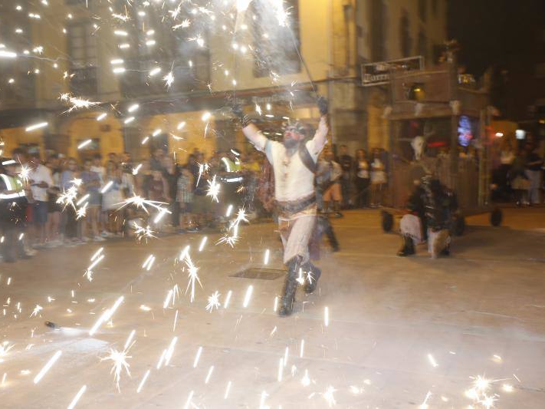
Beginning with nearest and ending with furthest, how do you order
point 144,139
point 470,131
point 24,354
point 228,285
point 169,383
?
point 169,383 → point 24,354 → point 228,285 → point 470,131 → point 144,139

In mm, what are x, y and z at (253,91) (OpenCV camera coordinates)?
(-618, -3634, 17657)

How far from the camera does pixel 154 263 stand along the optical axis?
8.18 metres

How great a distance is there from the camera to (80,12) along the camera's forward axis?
20.1 metres

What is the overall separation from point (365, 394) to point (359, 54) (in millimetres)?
15487

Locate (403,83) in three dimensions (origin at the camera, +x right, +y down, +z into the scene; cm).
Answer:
(230, -212, 960)

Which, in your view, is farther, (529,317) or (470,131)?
(470,131)

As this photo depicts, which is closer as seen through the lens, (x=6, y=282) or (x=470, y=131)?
(x=6, y=282)

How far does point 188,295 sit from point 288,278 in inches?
58.8

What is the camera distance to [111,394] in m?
3.71

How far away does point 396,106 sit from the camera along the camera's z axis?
9795 mm

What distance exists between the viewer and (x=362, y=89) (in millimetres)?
17888

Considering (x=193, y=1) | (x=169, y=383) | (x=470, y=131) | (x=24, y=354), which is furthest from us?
(x=193, y=1)

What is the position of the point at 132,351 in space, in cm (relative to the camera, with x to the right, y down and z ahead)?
(-116, 122, 455)

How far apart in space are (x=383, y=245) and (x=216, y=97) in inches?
437

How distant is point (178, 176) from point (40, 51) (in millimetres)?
13977

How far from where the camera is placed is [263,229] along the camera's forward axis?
443 inches

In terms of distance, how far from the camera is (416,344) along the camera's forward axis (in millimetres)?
4402

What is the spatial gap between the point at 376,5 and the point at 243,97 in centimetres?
584

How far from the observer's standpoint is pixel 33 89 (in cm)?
2193

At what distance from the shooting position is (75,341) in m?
4.86

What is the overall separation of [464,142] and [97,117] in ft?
49.6

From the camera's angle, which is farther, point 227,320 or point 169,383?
point 227,320
